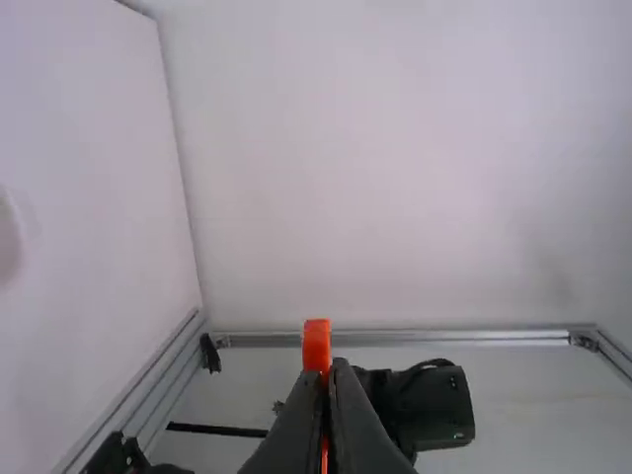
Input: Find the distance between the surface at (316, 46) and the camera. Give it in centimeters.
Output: 84 cm
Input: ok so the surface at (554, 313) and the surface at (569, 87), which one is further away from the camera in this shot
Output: the surface at (554, 313)
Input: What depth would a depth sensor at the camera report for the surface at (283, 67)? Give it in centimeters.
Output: 86 cm
